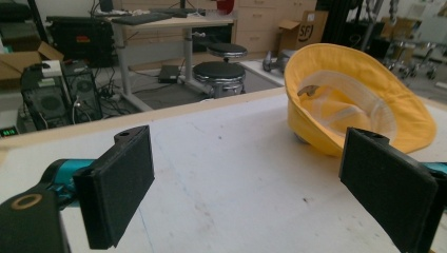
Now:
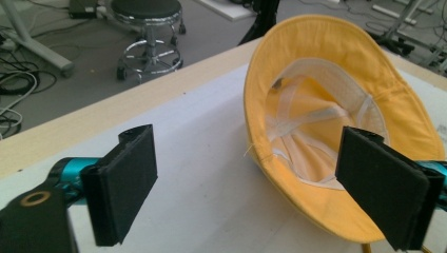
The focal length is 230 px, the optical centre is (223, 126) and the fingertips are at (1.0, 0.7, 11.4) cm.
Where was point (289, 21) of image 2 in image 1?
[314, 45]
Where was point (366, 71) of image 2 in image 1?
[377, 83]
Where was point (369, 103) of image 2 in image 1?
[380, 104]
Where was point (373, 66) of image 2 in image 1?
[382, 80]
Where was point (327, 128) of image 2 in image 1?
[349, 122]
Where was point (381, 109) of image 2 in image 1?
[390, 107]
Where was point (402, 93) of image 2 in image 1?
[406, 97]
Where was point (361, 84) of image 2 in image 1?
[373, 92]
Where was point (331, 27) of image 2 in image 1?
[346, 53]
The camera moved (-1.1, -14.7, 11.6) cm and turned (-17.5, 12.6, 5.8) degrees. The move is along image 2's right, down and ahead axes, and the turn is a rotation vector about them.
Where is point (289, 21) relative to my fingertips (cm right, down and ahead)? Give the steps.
Match in image 1: (314, 45)
Lens distortion: small
Without the rotation = (314, 45) rotated by (17.5, -12.6, -5.8) degrees = (257, -46)
Parallax in y = -46 − 21 = -67 px
Pixels from centre = -46 − 126 = -172 px
Depth = (focal length × move down − pixels from centre × move ahead) / parallax = (230 × (-14.7) − (-172) × 11.6) / (-67) = (-3381 − (-1995.2)) / (-67) = -1385.8 / (-67) = 20.7 cm
Right of the camera = (x − centre x) × depth / focal length = (289 − 223) × 20.7 / 230 = 5.9 cm
Down from the camera = (y − centre y) × depth / focal length = (21 − 126) × 20.7 / 230 = -9.4 cm
Offset = (right, down, depth) − fingertips = (5.9, -9.4, 20.7) − (1.0, 0.7, 11.4) = (4.9, -10.1, 9.3) cm
Is that point where the fingertips would close? no
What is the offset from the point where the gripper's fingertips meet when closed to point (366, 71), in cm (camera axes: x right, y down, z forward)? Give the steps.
Match in image 1: (377, 83)
Lens distortion: small
Without the rotation = (377, 83) rotated by (17.5, -12.6, -5.8) degrees = (316, 0)
Parallax in y = 0 − 71 = -71 px
Pixels from centre = 0 − 126 = -126 px
Depth = (focal length × move down − pixels from centre × move ahead) / parallax = (230 × (-14.7) − (-126) × 11.6) / (-71) = (-3381 − (-1461.6)) / (-71) = -1919.4 / (-71) = 27.0 cm
Right of the camera ≈ 16.9 cm
Down from the camera ≈ -6.6 cm
Offset = (right, down, depth) − fingertips = (16.9, -6.6, 27.0) − (1.0, 0.7, 11.4) = (15.9, -7.3, 15.6) cm
Is that point where the fingertips would close? no
